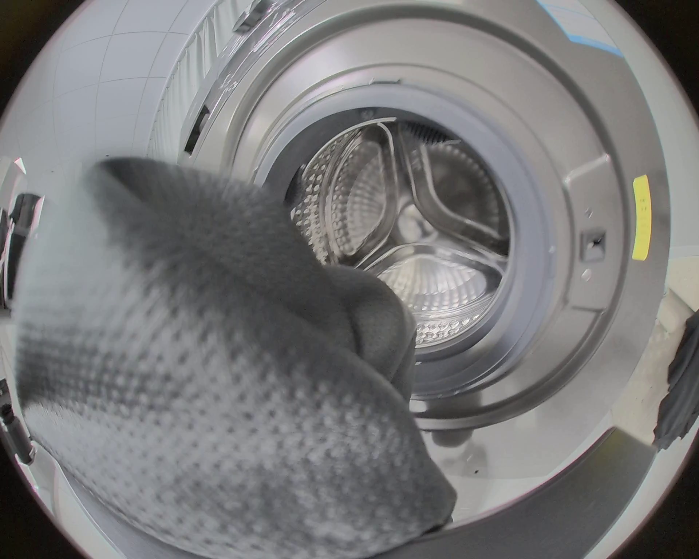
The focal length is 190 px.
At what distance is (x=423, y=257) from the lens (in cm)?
43.0

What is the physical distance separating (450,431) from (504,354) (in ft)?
0.50

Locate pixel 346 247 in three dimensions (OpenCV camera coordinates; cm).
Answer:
(-1.0, -9.0, 53.8)

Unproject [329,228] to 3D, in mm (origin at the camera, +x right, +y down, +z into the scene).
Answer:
(-62, -149, 544)

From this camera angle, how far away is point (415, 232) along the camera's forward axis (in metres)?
0.41

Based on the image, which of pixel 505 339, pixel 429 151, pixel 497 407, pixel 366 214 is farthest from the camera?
pixel 366 214

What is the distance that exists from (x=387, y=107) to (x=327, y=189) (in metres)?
0.40

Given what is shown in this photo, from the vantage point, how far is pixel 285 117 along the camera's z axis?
0.464 ft

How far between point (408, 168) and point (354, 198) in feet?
0.53

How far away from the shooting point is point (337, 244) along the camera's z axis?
0.55 metres

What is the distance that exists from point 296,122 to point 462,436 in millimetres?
401

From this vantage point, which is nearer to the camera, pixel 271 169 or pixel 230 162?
pixel 271 169

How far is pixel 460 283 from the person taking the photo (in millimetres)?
400

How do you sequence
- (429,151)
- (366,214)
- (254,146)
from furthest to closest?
(366,214) > (429,151) > (254,146)

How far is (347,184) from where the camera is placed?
0.46 metres

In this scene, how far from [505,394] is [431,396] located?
8.0 cm

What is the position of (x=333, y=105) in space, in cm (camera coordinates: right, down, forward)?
(-1.3, -13.5, 11.4)

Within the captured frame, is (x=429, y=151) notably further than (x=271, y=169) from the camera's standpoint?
Yes

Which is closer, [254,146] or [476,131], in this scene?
[476,131]

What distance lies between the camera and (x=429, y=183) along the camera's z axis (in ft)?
1.14

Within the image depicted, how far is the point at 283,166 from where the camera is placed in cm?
18.3

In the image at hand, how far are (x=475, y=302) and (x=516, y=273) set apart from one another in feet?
1.04

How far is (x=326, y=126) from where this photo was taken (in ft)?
0.47
